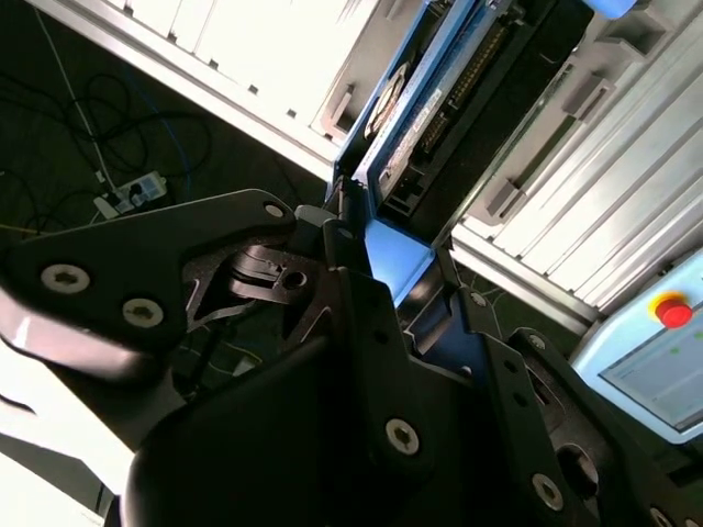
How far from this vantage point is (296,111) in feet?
1.304

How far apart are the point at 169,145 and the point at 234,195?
125.5cm

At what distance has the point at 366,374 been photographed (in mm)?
73

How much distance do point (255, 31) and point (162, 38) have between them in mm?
81

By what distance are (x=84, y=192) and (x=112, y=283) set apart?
145.4cm

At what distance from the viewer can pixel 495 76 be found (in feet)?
0.402

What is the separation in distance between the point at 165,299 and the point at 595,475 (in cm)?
9.6

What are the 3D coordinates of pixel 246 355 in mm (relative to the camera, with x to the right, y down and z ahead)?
(-367, 335, 1545)

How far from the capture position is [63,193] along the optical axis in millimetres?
1295

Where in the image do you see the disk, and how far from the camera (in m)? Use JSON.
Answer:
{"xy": [423, 103], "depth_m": 0.138}

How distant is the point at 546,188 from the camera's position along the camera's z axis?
16.59 inches

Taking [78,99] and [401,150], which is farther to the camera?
[78,99]

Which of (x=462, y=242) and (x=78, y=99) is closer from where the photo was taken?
(x=462, y=242)

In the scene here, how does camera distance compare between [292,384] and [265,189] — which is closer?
[292,384]

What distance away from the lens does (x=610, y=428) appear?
0.098 m

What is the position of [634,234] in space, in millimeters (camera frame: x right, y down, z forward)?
(292, -27, 441)

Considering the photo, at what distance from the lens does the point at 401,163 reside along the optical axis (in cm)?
13.7

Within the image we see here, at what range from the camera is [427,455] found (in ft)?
0.215
